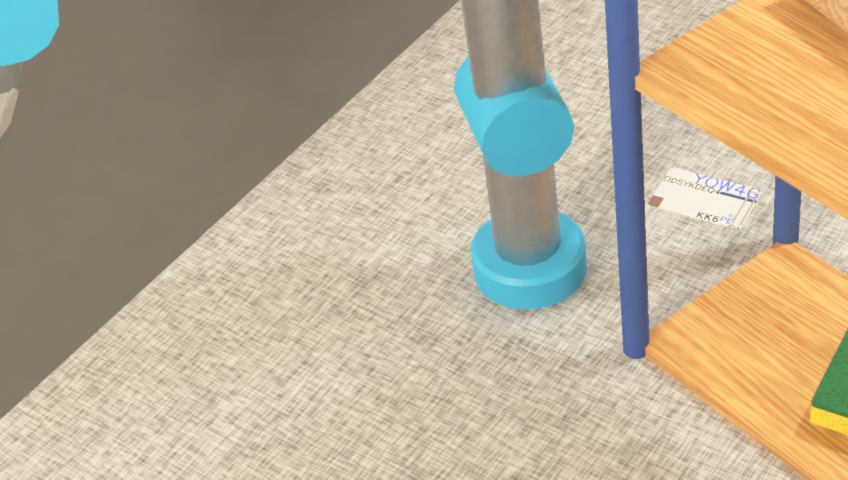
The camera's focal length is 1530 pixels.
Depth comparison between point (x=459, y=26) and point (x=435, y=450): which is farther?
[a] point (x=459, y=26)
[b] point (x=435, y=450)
[a]
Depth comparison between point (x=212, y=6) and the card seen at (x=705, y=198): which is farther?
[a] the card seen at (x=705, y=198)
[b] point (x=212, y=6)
[b]
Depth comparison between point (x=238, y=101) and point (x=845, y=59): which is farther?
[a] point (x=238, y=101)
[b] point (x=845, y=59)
[a]
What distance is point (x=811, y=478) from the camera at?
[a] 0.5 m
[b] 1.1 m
[b]
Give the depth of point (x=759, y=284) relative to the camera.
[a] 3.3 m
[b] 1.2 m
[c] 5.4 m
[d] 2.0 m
[b]
